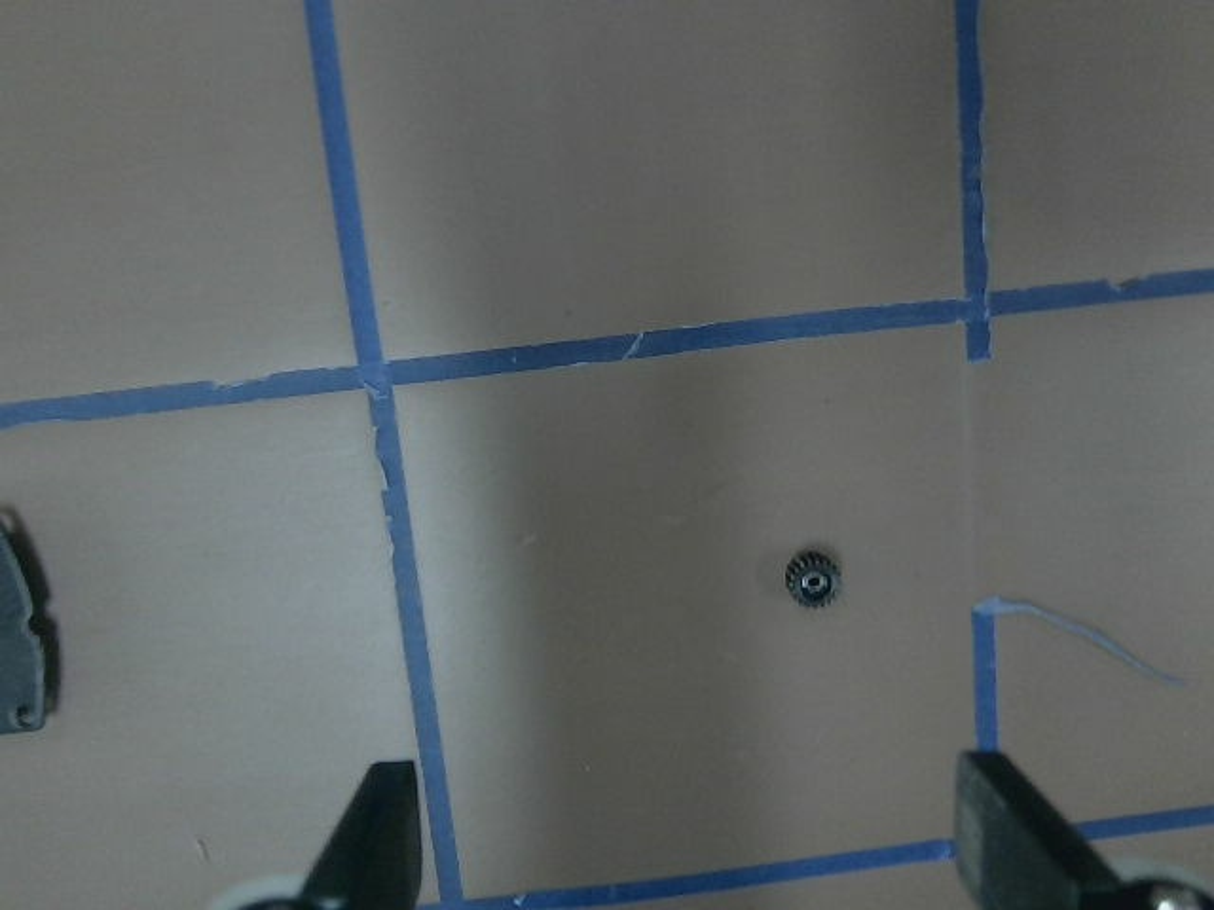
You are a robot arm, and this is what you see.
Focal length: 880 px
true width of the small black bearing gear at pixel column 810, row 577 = 22 millimeters
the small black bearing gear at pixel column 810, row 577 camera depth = 366 millimeters
